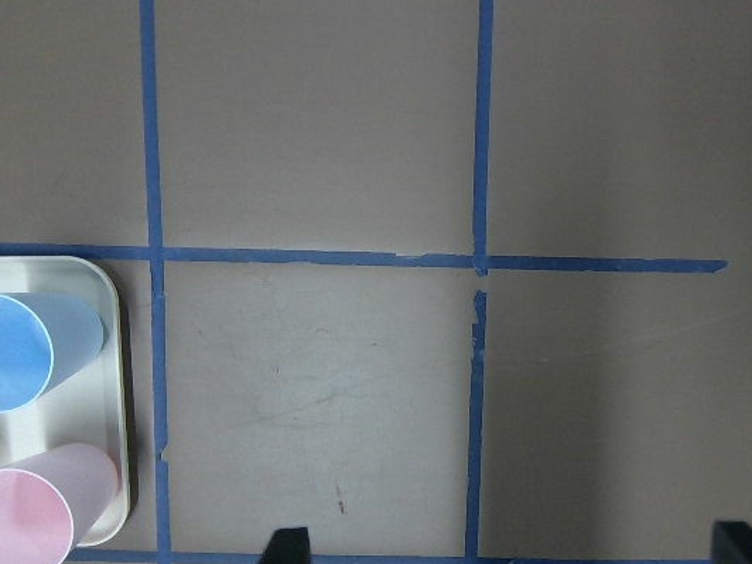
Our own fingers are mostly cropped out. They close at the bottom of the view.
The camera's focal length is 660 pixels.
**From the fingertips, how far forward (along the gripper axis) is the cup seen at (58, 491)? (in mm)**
247 mm.

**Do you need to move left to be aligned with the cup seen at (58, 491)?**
Yep.

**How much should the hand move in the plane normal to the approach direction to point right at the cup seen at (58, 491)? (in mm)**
269 mm to the left and 91 mm down.

